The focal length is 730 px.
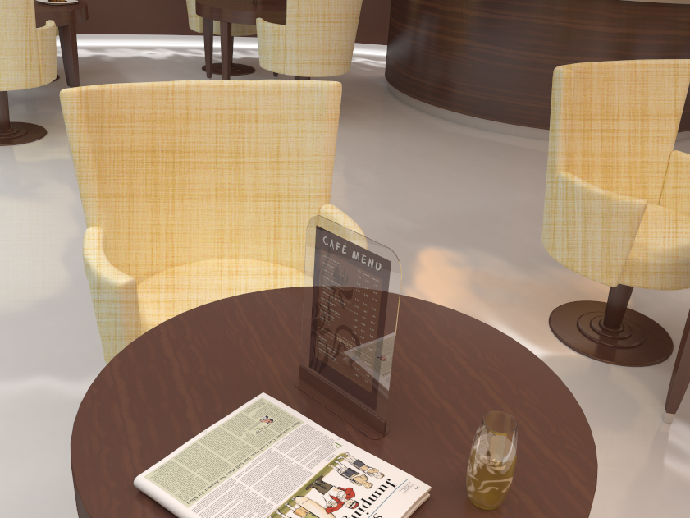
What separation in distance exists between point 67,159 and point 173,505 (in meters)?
3.62

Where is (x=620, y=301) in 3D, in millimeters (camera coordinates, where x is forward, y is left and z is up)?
(2772, -1057, -164)

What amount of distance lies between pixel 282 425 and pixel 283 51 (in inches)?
162

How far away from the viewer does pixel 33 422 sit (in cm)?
220

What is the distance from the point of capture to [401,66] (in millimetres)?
5837

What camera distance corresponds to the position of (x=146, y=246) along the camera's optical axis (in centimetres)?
207

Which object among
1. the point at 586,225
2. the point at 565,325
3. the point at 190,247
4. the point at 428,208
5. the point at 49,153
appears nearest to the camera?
the point at 190,247

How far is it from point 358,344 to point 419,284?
197cm

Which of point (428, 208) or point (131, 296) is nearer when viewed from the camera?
point (131, 296)

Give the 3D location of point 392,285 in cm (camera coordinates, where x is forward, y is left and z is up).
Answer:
(109, -7, -4)

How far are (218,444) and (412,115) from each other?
4.76 metres

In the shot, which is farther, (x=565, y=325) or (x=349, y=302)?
(x=565, y=325)

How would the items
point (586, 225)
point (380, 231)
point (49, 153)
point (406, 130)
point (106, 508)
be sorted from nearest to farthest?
point (106, 508), point (586, 225), point (380, 231), point (49, 153), point (406, 130)

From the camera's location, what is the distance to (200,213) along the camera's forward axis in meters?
2.16

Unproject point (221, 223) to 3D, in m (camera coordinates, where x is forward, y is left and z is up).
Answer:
(2.19, 0.37, 0.11)

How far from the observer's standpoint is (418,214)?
384 centimetres

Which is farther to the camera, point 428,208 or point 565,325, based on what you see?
point 428,208

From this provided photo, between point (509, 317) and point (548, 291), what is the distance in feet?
1.08

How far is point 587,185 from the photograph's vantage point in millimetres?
2410

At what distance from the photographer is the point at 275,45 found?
4939 mm

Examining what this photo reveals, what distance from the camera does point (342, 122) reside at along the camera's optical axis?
530 centimetres

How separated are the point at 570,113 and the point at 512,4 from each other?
110 inches

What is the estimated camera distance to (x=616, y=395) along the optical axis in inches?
98.5
